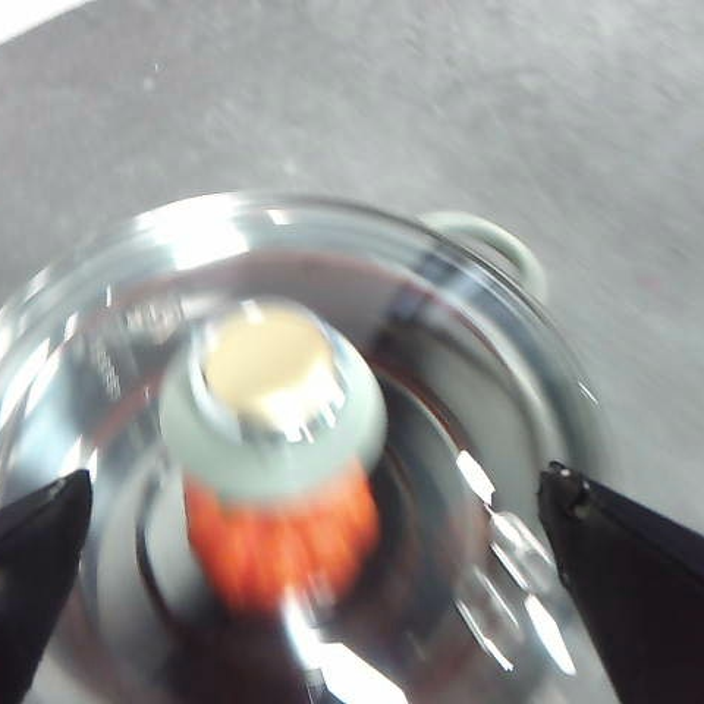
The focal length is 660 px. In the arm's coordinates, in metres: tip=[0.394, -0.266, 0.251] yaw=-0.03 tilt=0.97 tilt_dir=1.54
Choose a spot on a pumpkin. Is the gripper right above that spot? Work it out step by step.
Pumpkin: at (280, 536)
Where the gripper would land: (321, 665)
Error right in the image ≈ -0.015 m
Error up in the image ≈ 0.037 m
Image right, in the arm's axes = (cos(yaw), sin(yaw)) = (cos(-0.03), sin(-0.03)) = (1.000, -0.030)
Image up, in the arm's axes = (-sin(yaw), cos(yaw)) = (0.030, 1.000)
Move = error right * image right + error up * image up = -0.015 * (1.000, -0.030) + 0.037 * (0.030, 1.000) = (-0.014, 0.037) m
Target = tip + move = (0.394, -0.266) + (-0.014, 0.037) = (0.380, -0.229) m
Length of the move = sqrt((-0.014)^2 + 0.037^2) = 0.040 m
Lined up (within 0.02 m)? 0.040 >= 0.02, so no
